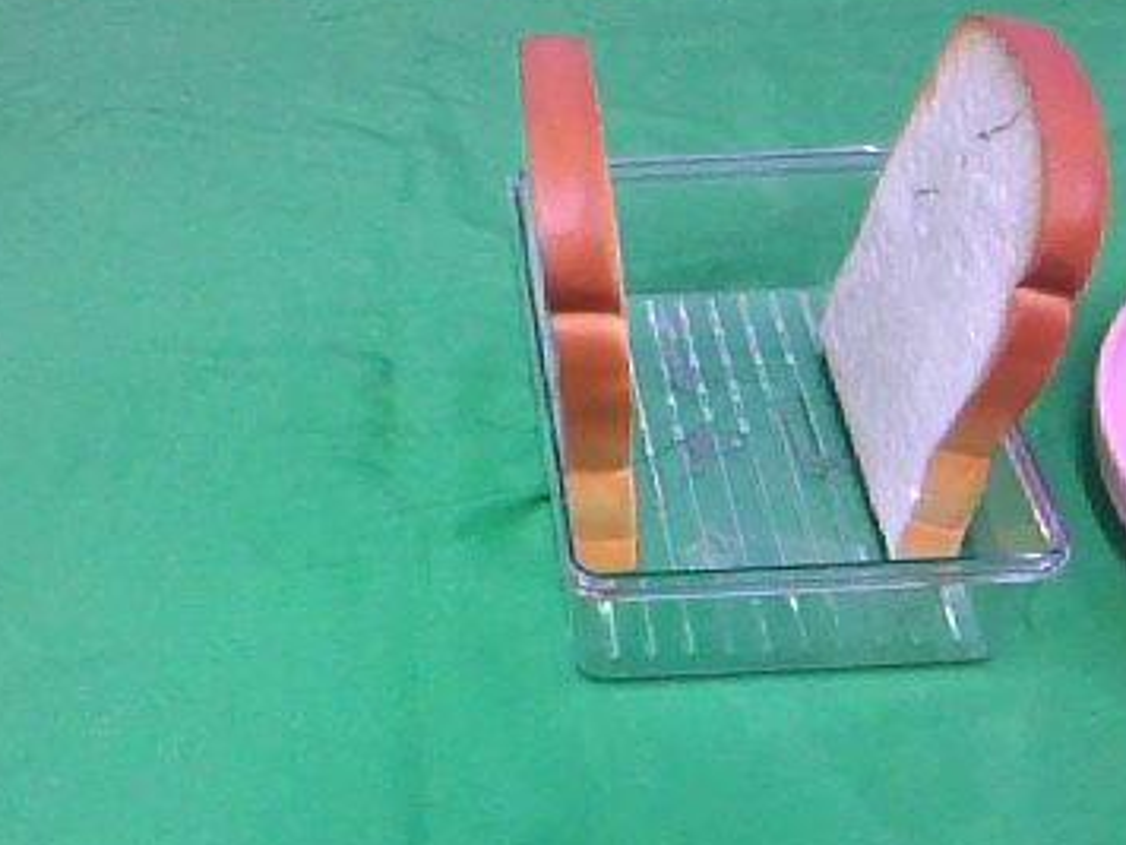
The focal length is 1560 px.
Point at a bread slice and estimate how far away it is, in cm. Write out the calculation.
Location: (963, 273)
Edge pixels: (869, 500), (1064, 46)
Size in the image = √((1064 − 869)² + (500 − 46)²) = 494 px
Real size ≈ 13.8 cm
Depth = focal length × real size / size in the image = 1560 × 13.8 / 494 = 43.6 cm
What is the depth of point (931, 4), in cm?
68.5
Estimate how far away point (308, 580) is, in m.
0.472
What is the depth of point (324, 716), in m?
0.438
